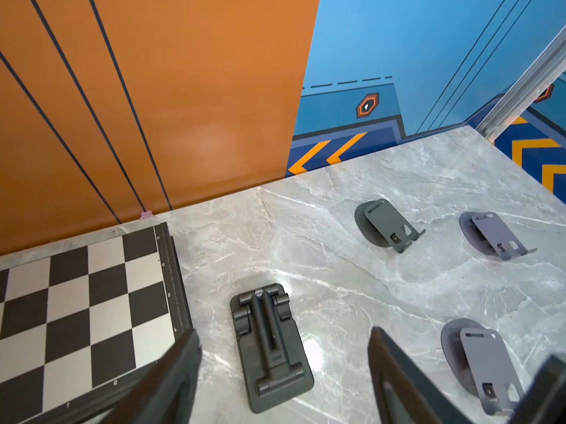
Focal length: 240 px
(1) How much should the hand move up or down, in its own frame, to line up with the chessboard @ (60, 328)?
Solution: Down by 11.8 centimeters
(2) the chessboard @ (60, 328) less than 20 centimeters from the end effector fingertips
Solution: No
